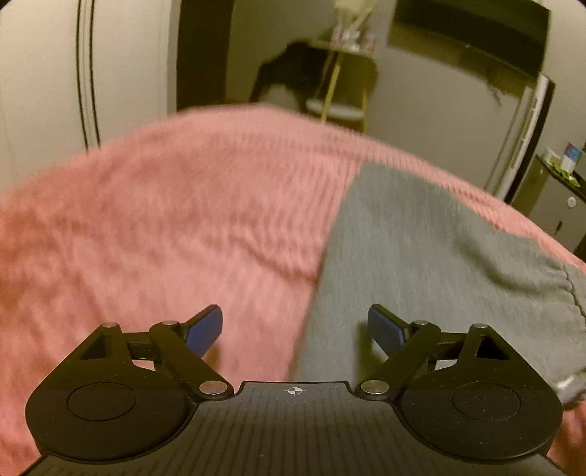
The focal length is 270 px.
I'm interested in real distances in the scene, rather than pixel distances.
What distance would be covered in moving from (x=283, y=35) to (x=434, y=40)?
45.61 inches

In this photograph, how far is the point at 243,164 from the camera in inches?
15.48

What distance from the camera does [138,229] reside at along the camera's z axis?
0.880 ft

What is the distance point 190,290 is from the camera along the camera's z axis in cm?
22.5

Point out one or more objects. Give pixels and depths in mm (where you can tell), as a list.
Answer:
- grey pants (431, 256)
- small shelf stand (343, 111): 1622 mm

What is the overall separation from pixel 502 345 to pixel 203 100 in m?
2.888

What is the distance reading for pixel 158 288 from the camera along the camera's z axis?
21.9 cm

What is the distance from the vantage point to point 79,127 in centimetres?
80.7

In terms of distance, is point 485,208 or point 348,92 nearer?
point 485,208

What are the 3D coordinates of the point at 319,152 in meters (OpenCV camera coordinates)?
(0.042, -0.154, 0.461)

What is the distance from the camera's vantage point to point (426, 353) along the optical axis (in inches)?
2.90

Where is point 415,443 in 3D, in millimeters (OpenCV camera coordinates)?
(24, 41, 40)

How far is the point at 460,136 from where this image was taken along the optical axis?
57.39 inches

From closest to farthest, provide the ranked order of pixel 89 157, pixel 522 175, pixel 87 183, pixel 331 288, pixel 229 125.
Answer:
pixel 331 288 → pixel 87 183 → pixel 89 157 → pixel 229 125 → pixel 522 175

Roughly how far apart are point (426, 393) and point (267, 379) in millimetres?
147

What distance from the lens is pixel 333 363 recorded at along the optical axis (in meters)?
0.166

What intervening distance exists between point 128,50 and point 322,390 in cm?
136.5

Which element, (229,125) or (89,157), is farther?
(229,125)
